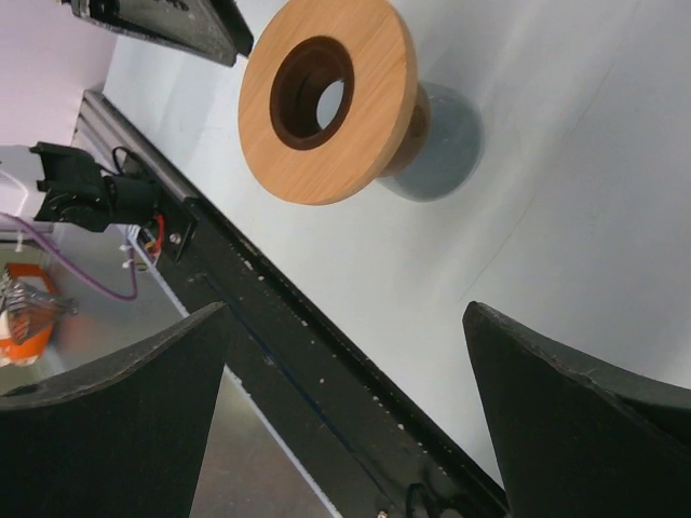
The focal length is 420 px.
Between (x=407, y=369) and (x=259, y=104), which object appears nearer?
(x=259, y=104)

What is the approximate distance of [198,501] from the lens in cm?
53.6

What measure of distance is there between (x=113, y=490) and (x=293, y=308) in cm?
36.2

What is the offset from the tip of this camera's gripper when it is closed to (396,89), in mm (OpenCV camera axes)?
(23, -98, 49)

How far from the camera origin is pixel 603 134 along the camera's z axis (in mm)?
271

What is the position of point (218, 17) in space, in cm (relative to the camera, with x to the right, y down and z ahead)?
(-7.7, -14.3, 24.5)

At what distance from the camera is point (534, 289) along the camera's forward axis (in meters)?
0.297

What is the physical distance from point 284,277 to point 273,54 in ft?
0.825

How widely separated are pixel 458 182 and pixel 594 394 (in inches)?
10.86

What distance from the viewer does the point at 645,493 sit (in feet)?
0.205

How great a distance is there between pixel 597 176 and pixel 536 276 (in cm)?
7.7

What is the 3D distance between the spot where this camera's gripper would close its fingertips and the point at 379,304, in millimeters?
228

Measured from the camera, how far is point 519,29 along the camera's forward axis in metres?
0.300

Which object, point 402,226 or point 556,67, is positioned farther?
point 402,226

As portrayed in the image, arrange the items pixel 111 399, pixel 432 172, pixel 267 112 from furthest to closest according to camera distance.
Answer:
1. pixel 432 172
2. pixel 267 112
3. pixel 111 399

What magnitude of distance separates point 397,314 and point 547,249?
0.132 meters

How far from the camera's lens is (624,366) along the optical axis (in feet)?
0.872

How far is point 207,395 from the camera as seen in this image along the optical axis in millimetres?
125

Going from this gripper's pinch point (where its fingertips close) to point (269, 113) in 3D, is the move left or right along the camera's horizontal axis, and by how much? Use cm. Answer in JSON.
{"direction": "left", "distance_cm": 4.7}

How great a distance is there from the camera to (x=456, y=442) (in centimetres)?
33.3

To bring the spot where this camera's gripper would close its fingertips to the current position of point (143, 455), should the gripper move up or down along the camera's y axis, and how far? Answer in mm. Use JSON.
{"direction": "down", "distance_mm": 24}

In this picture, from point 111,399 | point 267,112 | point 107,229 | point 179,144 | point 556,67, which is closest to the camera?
point 111,399

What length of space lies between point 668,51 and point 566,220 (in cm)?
11.3

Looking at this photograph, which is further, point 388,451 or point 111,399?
point 388,451

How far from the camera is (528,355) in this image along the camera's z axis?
0.315ft

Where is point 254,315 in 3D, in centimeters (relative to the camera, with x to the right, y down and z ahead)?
(-10.6, 6.0, 46.8)

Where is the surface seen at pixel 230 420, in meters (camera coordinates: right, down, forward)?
(-0.141, 0.187, 0.494)
